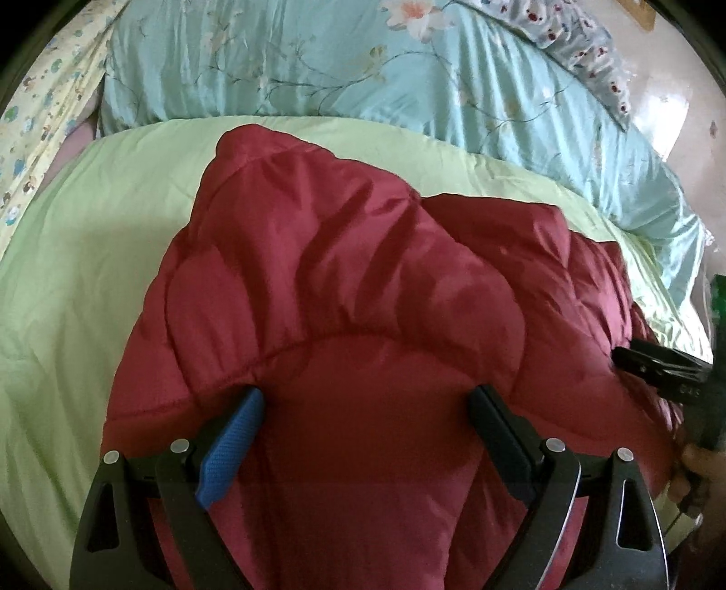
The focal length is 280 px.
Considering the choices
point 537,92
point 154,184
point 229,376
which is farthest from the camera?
point 537,92

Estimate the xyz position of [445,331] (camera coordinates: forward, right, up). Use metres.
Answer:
(0.122, 0.036, -0.014)

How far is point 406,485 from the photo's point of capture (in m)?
0.086

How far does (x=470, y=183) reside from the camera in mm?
429

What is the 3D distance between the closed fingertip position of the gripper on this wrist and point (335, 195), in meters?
0.091

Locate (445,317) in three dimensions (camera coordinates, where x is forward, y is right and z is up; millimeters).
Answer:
(123, 36, -8)

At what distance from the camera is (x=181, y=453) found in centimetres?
5.9

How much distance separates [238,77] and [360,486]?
575mm

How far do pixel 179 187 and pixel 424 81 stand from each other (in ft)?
1.381

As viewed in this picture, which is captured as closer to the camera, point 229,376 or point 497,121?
point 229,376

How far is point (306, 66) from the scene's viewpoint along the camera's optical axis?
13.48 inches

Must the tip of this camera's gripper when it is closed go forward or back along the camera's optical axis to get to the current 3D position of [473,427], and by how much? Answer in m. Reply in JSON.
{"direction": "back", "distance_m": 0.033}

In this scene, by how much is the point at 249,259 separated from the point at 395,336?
7.3 cm

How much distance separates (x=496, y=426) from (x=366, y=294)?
3.00 inches

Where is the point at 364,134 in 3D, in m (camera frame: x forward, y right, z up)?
(0.411, 0.000, 0.275)

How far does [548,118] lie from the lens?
15.64 inches

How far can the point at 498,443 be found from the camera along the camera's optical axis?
0.261 feet

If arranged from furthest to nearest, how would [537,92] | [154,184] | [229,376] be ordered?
[537,92] > [154,184] > [229,376]

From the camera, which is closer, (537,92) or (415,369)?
(415,369)

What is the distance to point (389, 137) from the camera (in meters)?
0.422

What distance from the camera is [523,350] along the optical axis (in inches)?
4.92

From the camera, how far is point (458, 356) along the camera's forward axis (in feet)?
0.392

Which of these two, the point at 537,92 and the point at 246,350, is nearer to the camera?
the point at 246,350

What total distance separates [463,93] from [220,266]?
1.660 feet

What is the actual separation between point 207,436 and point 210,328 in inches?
1.91

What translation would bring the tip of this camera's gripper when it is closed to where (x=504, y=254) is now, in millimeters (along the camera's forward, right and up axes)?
(32, 89, 64)

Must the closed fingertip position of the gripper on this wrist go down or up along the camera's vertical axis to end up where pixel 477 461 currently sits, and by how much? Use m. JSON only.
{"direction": "down", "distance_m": 0.031}
